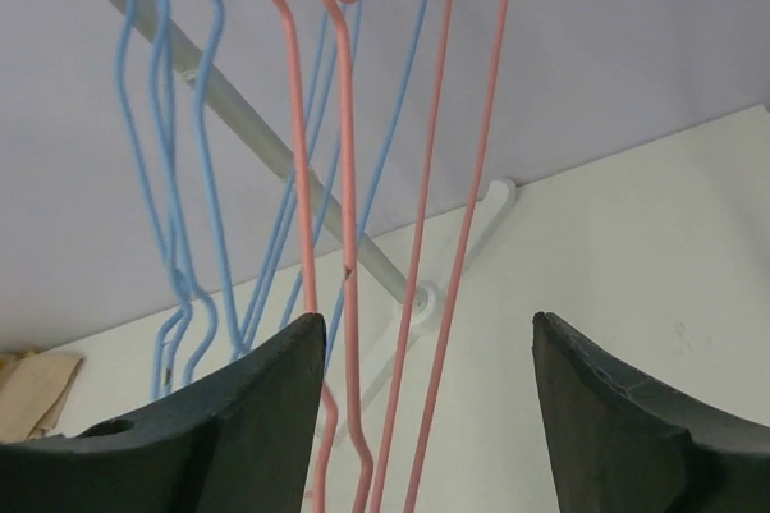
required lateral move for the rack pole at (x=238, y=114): left
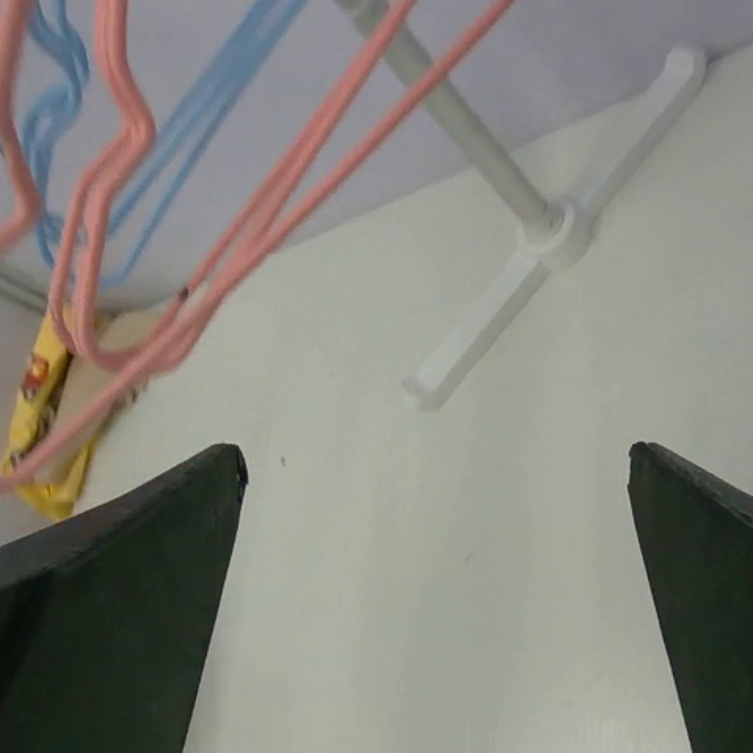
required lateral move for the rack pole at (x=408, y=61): left
